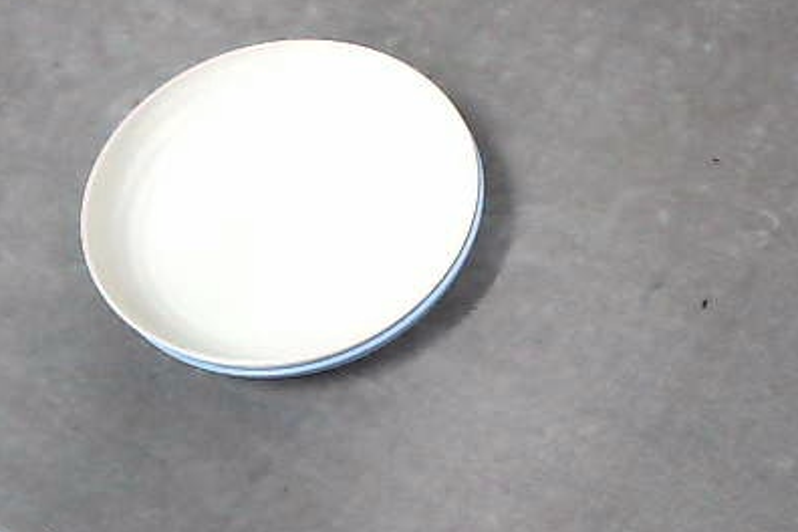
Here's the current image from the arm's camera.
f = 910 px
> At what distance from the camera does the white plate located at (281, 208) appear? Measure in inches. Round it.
19 inches.
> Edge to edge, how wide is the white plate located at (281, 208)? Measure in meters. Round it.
0.20 meters.
